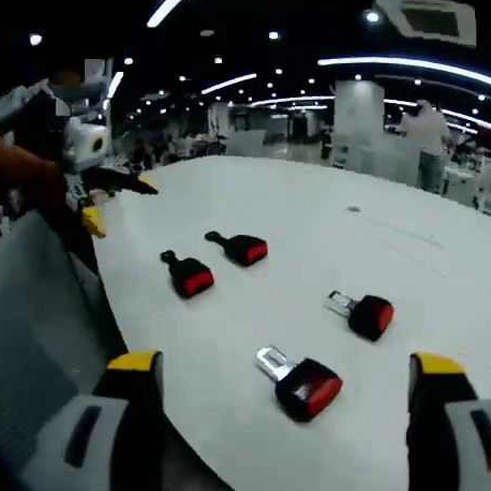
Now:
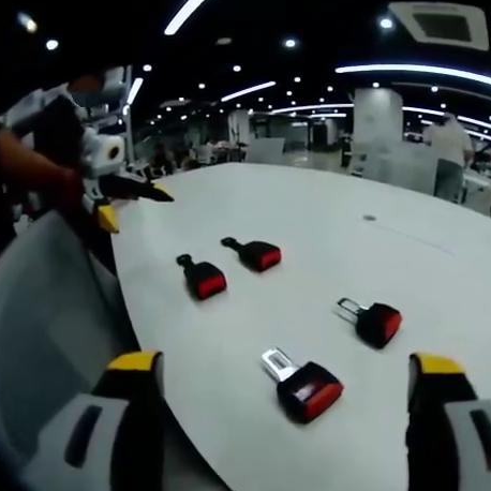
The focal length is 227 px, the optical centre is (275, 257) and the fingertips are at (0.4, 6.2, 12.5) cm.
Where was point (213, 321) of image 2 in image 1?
[203, 319]
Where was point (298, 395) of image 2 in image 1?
[298, 394]
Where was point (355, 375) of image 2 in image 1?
[351, 369]
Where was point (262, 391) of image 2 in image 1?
[260, 391]
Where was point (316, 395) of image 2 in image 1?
[317, 392]
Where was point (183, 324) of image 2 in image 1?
[172, 323]
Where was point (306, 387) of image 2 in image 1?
[305, 385]
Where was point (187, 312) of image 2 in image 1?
[174, 310]
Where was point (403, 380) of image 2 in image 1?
[403, 378]
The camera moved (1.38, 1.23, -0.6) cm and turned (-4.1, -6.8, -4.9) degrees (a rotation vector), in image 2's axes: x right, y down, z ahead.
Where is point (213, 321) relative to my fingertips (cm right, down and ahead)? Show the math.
Match in image 1: (203, 319)
Lens distortion: too large to triangulate
Depth by eye ≈ 27.9 cm
Right of the camera ≈ -8.1 cm
Down from the camera ≈ 8.3 cm
Offset = (right, down, depth) - fingertips = (-8.1, 8.3, 27.9) - (0.4, 6.2, 12.5) = (-8.5, 2.1, 15.4) cm
Between the fingers? no
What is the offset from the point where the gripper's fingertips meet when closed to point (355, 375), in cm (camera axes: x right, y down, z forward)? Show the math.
Match in image 1: (351, 369)
Lens distortion: too large to triangulate
Depth by eye ≈ 20.2 cm
Right of the camera ≈ 8.3 cm
Down from the camera ≈ 12.3 cm
Offset = (right, down, depth) - fingertips = (8.3, 12.3, 20.2) - (0.4, 6.2, 12.5) = (7.9, 6.1, 7.7) cm
Between the fingers? no
